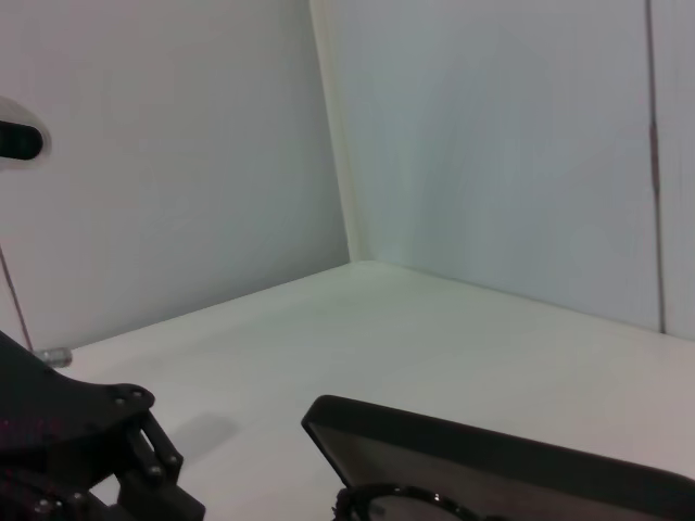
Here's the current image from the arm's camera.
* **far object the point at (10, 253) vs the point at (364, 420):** The point at (10, 253).
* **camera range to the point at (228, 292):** 0.734 m.
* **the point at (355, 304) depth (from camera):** 0.669 m.
